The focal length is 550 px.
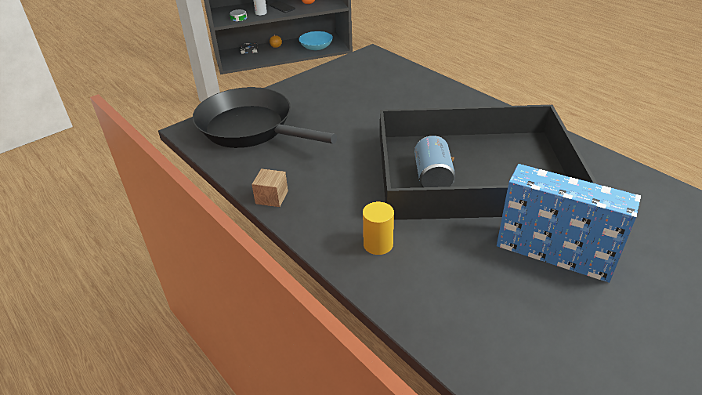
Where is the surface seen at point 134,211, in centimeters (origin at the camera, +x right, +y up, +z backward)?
(-56.9, -3.6, -143.4)

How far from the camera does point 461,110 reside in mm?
1265

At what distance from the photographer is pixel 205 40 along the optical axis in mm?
2461

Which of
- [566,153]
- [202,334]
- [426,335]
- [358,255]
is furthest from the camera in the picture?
[202,334]

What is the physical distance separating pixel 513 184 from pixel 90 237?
5.302ft

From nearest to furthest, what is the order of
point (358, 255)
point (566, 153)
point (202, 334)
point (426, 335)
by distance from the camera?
point (426, 335) < point (358, 255) < point (566, 153) < point (202, 334)

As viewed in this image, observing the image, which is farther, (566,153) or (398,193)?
(566,153)

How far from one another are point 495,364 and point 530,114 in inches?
26.02

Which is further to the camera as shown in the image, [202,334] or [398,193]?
[202,334]

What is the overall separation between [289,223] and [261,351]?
9.93 inches

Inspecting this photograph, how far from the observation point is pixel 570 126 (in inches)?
95.97

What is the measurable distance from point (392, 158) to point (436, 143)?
0.125 m

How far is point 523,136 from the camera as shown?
4.247 feet

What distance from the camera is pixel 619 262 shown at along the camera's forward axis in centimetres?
98.3

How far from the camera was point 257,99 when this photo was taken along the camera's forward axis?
56.60 inches

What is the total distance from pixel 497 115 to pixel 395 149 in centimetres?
25.1

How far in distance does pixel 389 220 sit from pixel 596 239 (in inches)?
13.62

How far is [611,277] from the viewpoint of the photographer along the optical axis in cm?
93.7

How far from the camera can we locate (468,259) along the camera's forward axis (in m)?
1.000

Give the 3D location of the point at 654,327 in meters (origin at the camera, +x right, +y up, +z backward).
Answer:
(0.485, -0.208, -0.872)

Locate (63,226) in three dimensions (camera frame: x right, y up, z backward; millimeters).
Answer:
(-1066, -106, -2028)

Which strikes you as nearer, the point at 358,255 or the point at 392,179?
the point at 358,255

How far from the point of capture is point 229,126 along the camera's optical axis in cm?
136.7
